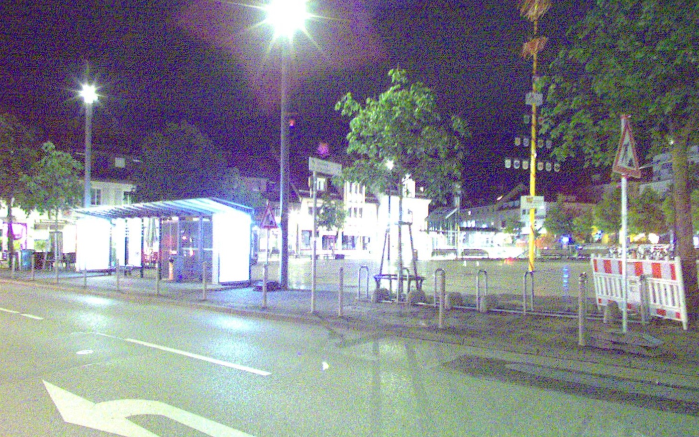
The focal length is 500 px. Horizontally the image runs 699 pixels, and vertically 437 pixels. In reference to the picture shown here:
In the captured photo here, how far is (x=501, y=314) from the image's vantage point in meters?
9.57

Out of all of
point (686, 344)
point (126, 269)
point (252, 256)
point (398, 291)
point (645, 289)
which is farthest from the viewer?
point (126, 269)

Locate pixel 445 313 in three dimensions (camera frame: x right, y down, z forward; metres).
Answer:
(1.79, 1.77, 9.67)

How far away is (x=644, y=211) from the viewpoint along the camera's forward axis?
220 ft

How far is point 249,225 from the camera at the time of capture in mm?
14970

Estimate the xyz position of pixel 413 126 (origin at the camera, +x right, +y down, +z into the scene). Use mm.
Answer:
(1506, -2179, 12431)

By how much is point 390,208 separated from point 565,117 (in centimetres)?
5310

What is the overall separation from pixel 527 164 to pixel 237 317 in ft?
60.5

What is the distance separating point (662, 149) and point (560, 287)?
673 cm

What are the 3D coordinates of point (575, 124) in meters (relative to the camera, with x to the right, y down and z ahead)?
(3.80, -1.55, 9.04)

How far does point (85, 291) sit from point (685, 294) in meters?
14.0

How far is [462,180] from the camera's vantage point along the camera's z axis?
1332 cm

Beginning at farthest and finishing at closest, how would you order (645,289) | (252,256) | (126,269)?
1. (126,269)
2. (252,256)
3. (645,289)

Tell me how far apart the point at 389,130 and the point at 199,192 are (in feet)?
77.5

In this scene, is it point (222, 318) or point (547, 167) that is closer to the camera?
point (222, 318)

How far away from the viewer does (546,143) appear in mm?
24686

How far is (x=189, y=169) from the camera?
31.1 metres

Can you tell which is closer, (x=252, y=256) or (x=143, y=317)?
(x=143, y=317)

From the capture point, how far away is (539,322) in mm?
8746

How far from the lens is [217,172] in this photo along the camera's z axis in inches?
1324

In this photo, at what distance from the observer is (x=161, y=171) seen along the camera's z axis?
104ft

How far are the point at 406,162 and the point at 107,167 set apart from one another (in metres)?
34.6

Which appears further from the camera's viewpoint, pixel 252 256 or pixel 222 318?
pixel 252 256
